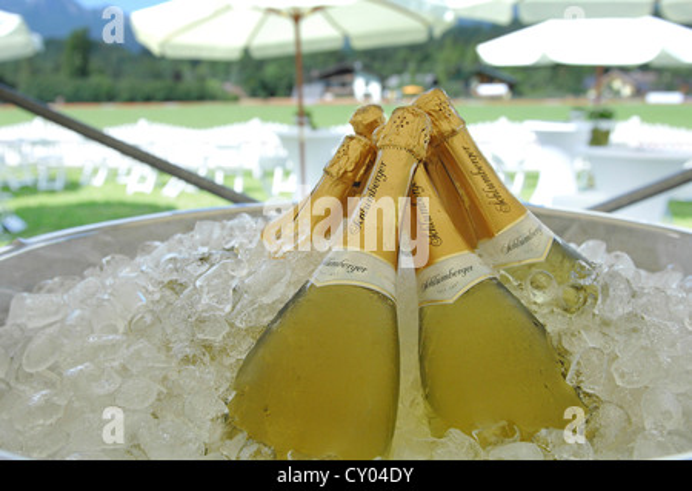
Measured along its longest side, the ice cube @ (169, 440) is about 3.7 centimeters.
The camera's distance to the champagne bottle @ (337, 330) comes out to 52.2 centimeters.
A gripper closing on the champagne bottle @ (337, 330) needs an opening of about 7.2 centimeters.
